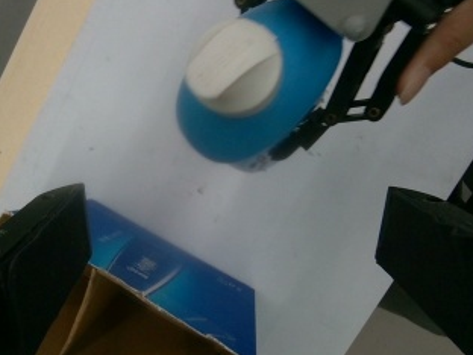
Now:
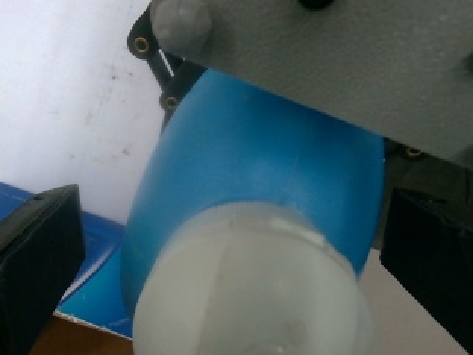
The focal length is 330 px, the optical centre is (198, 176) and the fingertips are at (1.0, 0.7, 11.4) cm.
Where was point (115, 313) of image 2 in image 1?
[191, 310]
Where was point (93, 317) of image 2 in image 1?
[173, 310]
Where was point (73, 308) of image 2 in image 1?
[158, 300]
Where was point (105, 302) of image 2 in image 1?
[181, 302]
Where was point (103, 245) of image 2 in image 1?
[175, 263]
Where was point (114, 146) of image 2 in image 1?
[191, 184]
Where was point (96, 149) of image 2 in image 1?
[176, 184]
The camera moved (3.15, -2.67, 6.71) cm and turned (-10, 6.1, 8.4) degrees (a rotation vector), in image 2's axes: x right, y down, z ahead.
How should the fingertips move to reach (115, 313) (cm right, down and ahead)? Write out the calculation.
In image 1: (191, 310)
Lens distortion: small
With the camera's turn undone = (191, 310) rotated by (10, -6.1, -8.4) degrees = (172, 249)
Parallax in y = 249 - 313 = -64 px
Pixels from centre = 249 - 176 = 73 px
Depth = (focal length · move down - pixels from centre · move ahead) / parallax = (330 · (-2.67) - 73 · 6.71) / (-64) = (-881.1 - 489.83) / (-64) = -1370.93 / (-64) = 21.4 cm
Right of the camera = (x - centre x) · depth / focal length = (115 - 198) · 21.4 / 330 = -5.4 cm
Down from the camera = (y - centre y) · depth / focal length = (313 - 176) · 21.4 / 330 = 8.9 cm
Offset = (right, down, depth) - fingertips = (-5.4, 8.9, 21.4) - (1.0, 0.7, 11.4) = (-6.4, 8.2, 10.0) cm
Is that point where the fingertips would close? no
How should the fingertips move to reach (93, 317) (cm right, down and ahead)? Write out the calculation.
In image 1: (173, 310)
Lens distortion: small
With the camera's turn undone = (173, 310) rotated by (10, -6.1, -8.4) degrees = (155, 252)
Parallax in y = 252 - 317 = -65 px
Pixels from centre = 252 - 176 = 76 px
Depth = (focal length · move down - pixels from centre · move ahead) / parallax = (330 · (-2.67) - 76 · 6.71) / (-65) = (-881.1 - 509.96) / (-65) = -1391.06 / (-65) = 21.4 cm
Right of the camera = (x - centre x) · depth / focal length = (93 - 198) · 21.4 / 330 = -6.8 cm
Down from the camera = (y - centre y) · depth / focal length = (317 - 176) · 21.4 / 330 = 9.1 cm
Offset = (right, down, depth) - fingertips = (-6.8, 9.1, 21.4) - (1.0, 0.7, 11.4) = (-7.8, 8.4, 10.0) cm
Is that point where the fingertips would close? no
